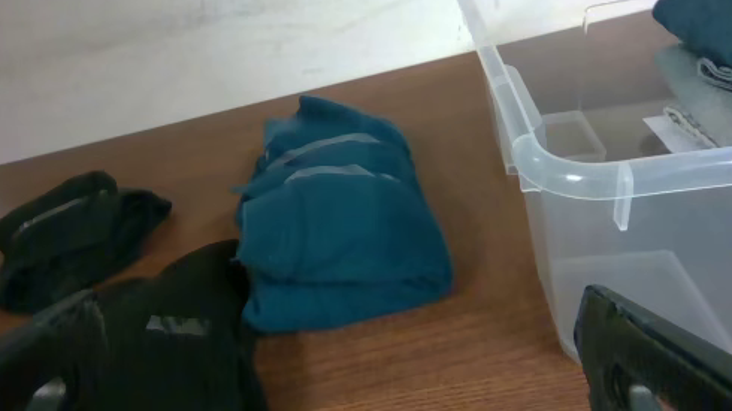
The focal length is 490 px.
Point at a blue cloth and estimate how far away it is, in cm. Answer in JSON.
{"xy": [341, 251], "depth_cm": 27.6}
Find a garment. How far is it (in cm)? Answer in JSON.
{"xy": [69, 238], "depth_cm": 39.0}
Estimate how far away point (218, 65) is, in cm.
61.8
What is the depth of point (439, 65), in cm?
60.6
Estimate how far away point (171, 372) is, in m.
0.233
